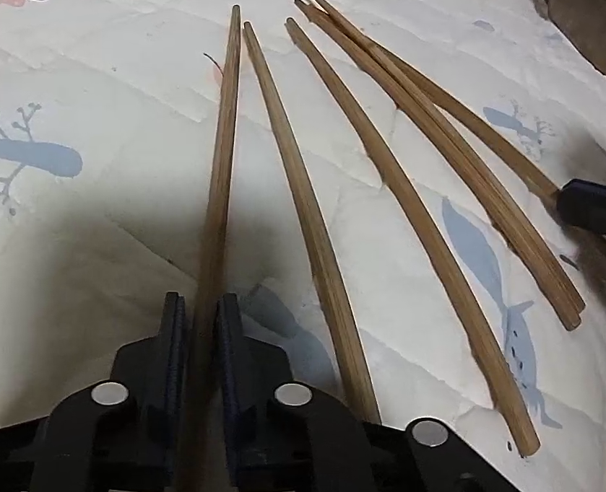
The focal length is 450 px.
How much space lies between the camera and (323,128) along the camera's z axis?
0.623ft

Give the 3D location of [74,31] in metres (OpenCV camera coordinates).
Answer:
(-0.114, -0.111, 0.187)

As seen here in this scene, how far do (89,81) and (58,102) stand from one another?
0.76 inches

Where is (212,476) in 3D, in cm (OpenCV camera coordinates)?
(-2.0, 6.1, 10.4)

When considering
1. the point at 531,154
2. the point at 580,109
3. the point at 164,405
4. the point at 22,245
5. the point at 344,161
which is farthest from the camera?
the point at 580,109

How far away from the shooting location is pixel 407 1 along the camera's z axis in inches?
12.14

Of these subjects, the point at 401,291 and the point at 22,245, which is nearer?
the point at 22,245

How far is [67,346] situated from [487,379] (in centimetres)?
13.5

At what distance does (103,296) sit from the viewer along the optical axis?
0.398 feet

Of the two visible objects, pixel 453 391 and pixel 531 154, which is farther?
pixel 531 154

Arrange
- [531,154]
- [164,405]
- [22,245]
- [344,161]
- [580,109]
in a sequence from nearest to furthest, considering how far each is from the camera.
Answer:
[164,405] → [22,245] → [344,161] → [531,154] → [580,109]

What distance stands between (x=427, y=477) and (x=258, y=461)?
0.096 ft

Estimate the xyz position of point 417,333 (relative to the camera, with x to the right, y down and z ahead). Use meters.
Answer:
(0.040, 0.030, 0.146)

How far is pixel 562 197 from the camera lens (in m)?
0.19

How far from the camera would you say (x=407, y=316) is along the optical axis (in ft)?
0.49

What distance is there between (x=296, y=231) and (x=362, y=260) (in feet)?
0.08

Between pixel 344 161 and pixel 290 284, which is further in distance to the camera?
pixel 344 161

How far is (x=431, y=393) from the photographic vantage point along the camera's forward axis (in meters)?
0.14

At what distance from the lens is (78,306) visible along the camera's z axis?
117mm

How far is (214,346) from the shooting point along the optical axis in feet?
0.40

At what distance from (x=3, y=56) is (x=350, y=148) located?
171 millimetres

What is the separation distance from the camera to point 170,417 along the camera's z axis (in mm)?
76

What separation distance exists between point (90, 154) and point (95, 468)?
0.402 ft
